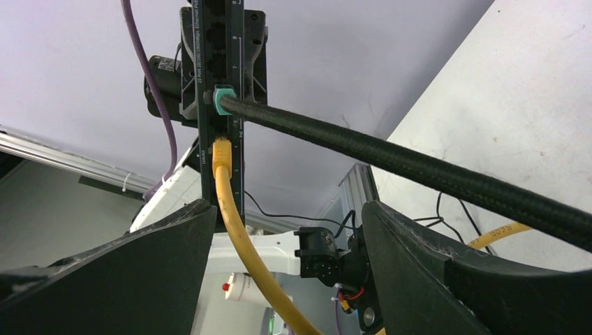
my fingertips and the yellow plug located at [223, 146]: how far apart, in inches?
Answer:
1.7 in
